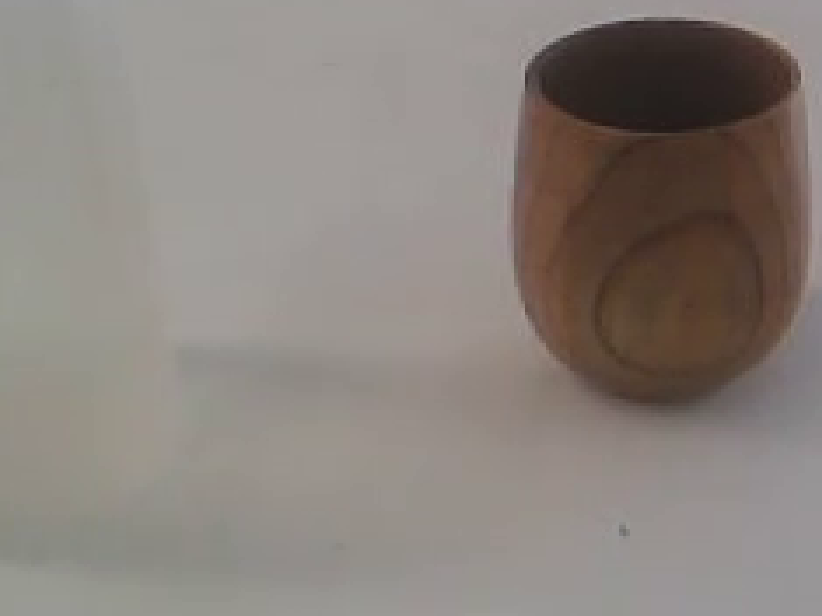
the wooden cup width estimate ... 75 millimetres
